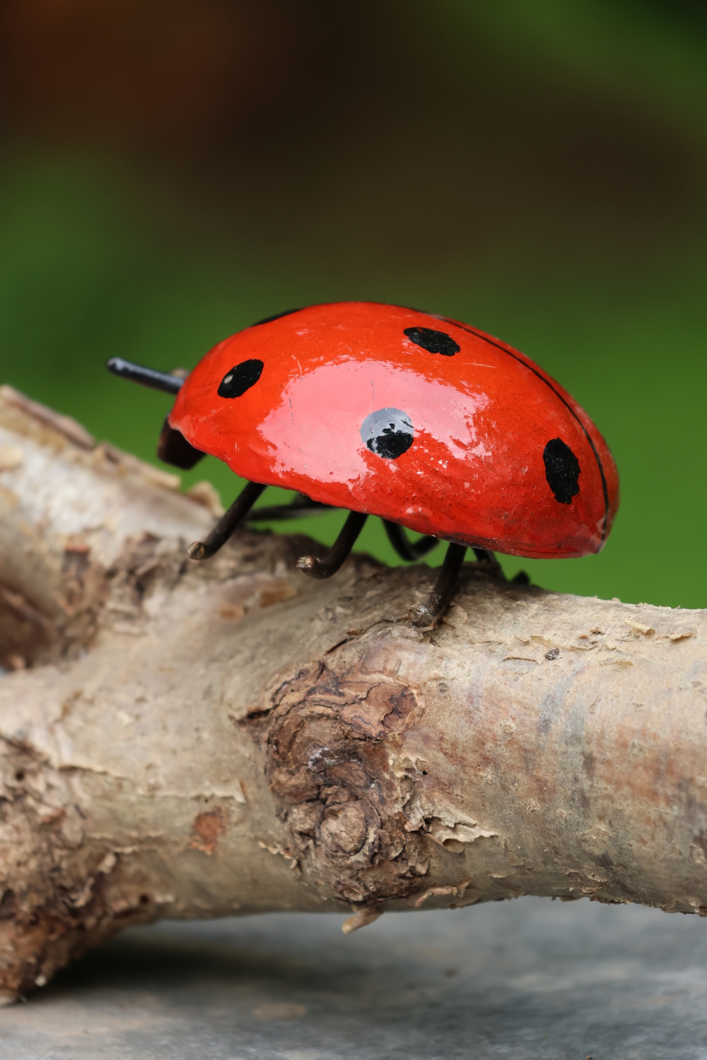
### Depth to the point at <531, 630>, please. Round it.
Around 17 centimeters.

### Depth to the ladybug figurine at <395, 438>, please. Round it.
Around 17 centimeters.

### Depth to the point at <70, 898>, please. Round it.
Around 20 centimeters.

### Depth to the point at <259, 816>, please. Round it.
Around 19 centimeters.

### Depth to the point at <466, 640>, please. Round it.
Around 17 centimeters.

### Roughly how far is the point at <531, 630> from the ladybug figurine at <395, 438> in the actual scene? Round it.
Around 3 centimeters.

